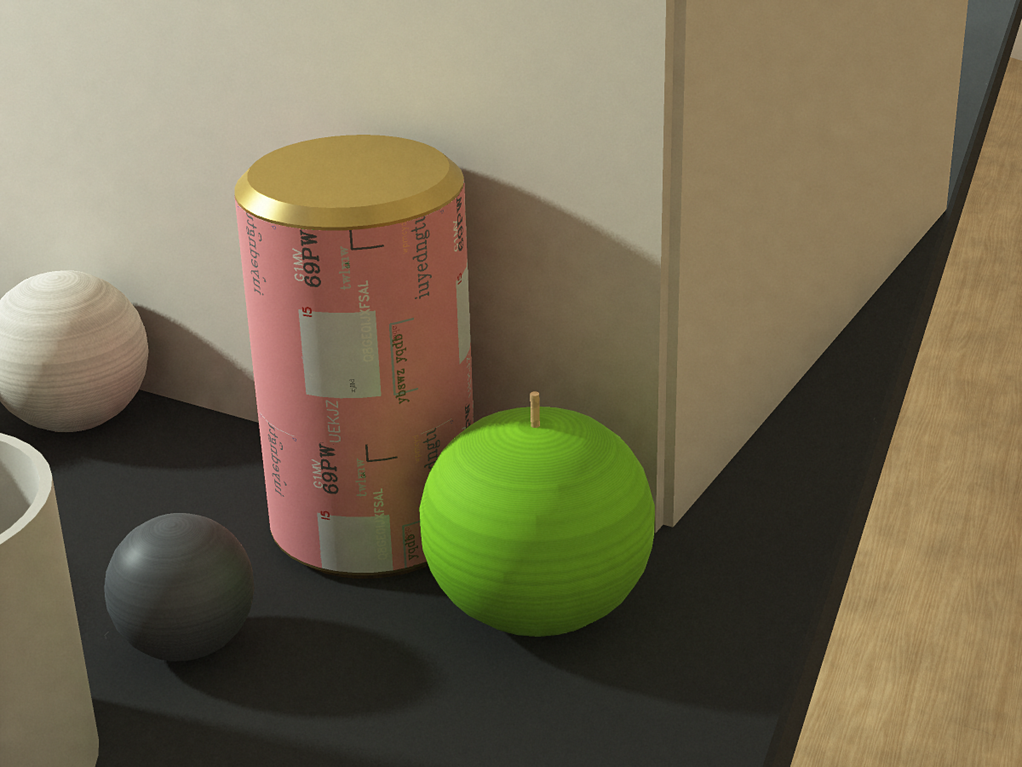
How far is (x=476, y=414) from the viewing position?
55.4 centimetres

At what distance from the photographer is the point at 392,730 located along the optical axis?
0.457 meters

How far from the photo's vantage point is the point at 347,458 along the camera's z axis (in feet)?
1.624

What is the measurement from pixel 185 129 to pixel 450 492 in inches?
6.89

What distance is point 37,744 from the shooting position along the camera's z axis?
1.370 feet

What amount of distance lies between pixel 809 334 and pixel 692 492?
4.12 inches

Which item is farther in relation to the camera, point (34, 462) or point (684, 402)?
point (684, 402)

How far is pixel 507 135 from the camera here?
50.1 centimetres

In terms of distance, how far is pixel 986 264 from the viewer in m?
2.506

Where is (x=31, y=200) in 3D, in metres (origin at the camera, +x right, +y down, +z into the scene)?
(-0.174, -0.066, 0.616)

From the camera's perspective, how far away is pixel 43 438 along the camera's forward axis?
601 millimetres

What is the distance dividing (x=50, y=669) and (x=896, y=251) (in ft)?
1.367

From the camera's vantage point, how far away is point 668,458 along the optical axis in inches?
20.85

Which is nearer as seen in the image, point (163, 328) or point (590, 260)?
point (590, 260)

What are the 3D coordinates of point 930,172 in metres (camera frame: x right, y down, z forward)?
(0.179, -0.090, 0.726)

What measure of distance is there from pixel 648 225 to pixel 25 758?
0.222m

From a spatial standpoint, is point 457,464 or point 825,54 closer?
point 457,464
